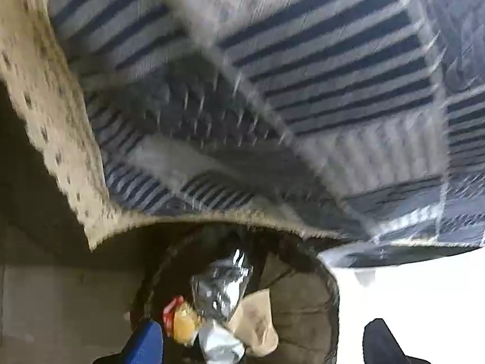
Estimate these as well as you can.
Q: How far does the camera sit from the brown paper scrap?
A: That's 18.2 inches.
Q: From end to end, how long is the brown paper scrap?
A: 3.3 inches end to end.
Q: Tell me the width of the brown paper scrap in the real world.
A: That'd be about 2.3 inches.
